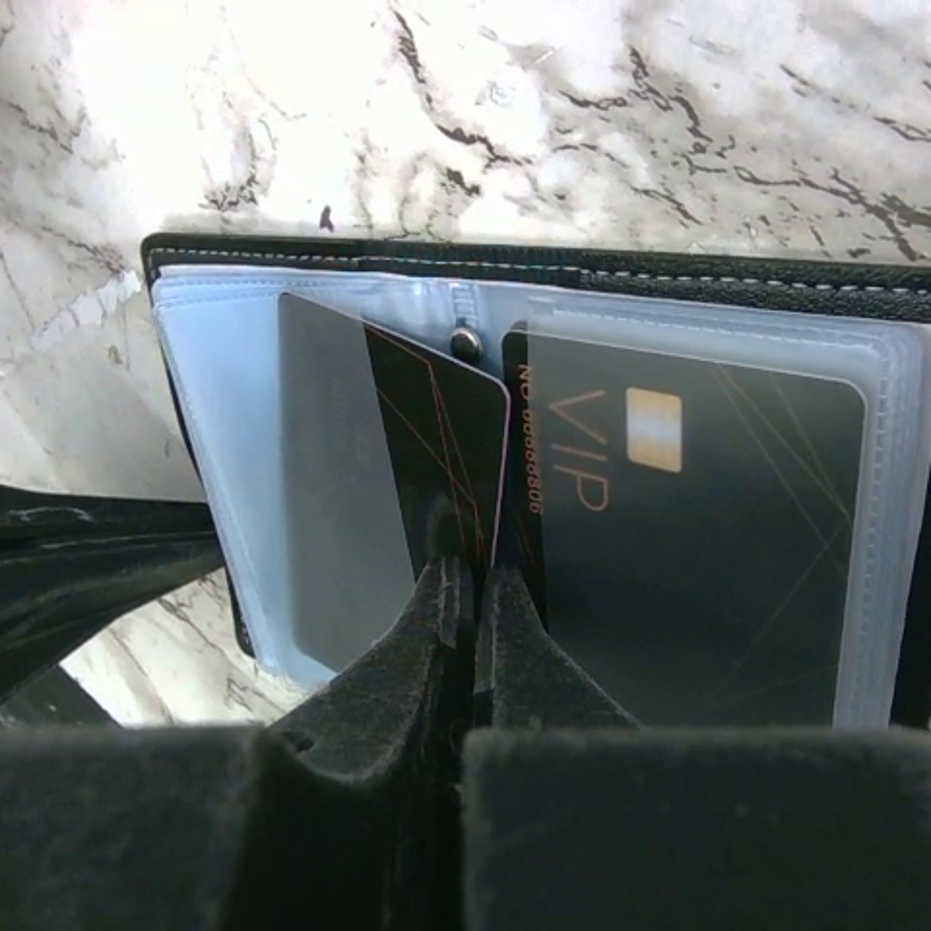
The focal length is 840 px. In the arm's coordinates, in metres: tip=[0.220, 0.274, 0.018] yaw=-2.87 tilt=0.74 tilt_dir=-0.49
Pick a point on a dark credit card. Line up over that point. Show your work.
Dark credit card: at (687, 456)
Spot straight below the gripper: (489, 572)
Gap right in the picture ≈ 0.035 m
Gap up in the picture ≈ 0.030 m
Picture right, in the arm's axes = (cos(yaw), sin(yaw)) = (cos(-2.87), sin(-2.87)) = (-0.963, -0.268)
Picture up, in the arm's axes = (-sin(yaw), cos(yaw)) = (0.268, -0.963)
Move = gap right × picture right + gap up × picture up = 0.035 × (-0.963, -0.268) + 0.030 × (0.268, -0.963) = (-0.026, -0.038) m
New position = tip + move = (0.220, 0.274) + (-0.026, -0.038) = (0.194, 0.236) m
Distance to move = √((-0.026)² + (-0.038)²) = 0.046 m
Lined up before moving (within 0.02 m)? 0.046 ≥ 0.02, so no
